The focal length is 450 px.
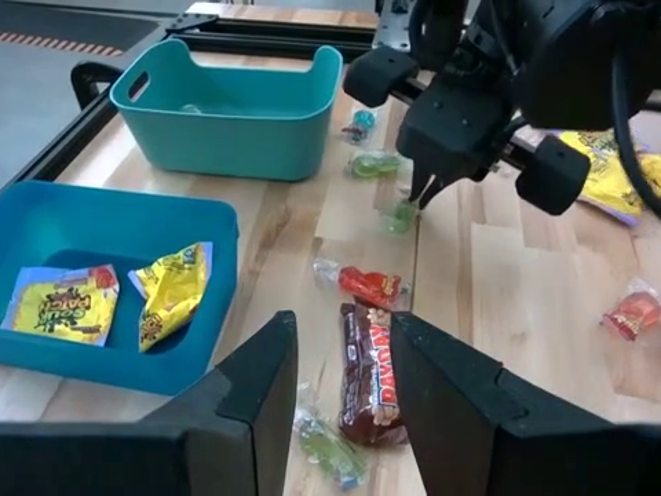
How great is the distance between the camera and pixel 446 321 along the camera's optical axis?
0.33 metres

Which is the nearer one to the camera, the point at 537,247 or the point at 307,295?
the point at 307,295

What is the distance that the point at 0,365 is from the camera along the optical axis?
293mm

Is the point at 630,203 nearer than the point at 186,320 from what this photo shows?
No

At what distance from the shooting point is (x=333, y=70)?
0.44 m

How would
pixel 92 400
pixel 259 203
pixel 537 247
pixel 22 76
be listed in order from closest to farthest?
pixel 92 400 < pixel 537 247 < pixel 259 203 < pixel 22 76

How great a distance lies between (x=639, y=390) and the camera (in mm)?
297

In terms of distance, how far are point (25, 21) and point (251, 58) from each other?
10.332 feet

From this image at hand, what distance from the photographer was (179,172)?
1.433ft

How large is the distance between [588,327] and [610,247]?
92mm

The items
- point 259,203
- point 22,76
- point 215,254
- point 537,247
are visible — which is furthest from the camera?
point 22,76

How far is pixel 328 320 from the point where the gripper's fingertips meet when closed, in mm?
219

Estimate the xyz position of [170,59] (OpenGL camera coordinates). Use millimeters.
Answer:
(-173, 202, -469)

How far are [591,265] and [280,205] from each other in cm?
26.3

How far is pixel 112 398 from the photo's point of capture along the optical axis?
0.28 m

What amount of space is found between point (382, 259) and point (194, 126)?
0.642ft

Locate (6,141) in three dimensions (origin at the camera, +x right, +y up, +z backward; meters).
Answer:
(-1.474, 0.486, -1.928)

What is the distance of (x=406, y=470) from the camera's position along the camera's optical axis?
25.9 cm

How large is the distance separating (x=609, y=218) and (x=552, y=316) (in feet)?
0.44

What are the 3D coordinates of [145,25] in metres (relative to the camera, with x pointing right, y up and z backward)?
(-1.178, 1.413, -2.760)

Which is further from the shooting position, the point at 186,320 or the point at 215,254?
the point at 215,254

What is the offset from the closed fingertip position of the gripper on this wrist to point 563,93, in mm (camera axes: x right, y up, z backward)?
(105, 92, -104)

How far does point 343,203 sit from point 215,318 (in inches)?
6.74

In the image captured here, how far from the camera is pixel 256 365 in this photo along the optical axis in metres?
0.07

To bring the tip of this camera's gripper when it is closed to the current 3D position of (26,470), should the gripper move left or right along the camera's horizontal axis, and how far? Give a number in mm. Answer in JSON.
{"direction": "left", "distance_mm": 28}

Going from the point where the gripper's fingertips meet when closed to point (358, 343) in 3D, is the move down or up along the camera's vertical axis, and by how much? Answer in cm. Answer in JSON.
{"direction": "down", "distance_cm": 4.3}

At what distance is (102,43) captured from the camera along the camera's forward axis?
2.59 metres
